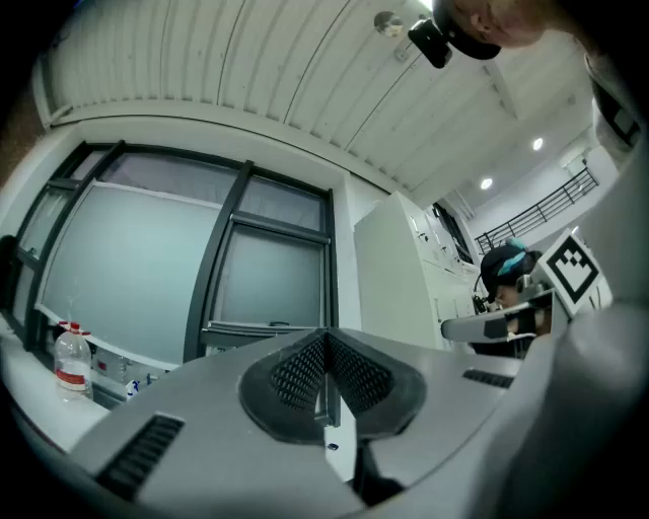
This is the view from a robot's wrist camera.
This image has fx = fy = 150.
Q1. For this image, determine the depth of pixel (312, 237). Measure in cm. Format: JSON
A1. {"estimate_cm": 127.4}

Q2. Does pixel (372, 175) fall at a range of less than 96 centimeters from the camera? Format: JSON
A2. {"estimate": false}

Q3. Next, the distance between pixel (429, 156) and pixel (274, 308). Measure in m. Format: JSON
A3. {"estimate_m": 2.442}

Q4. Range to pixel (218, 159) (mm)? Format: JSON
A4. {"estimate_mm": 1162}

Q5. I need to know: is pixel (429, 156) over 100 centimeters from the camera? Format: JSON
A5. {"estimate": true}

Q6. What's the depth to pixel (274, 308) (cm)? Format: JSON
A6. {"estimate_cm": 100.5}

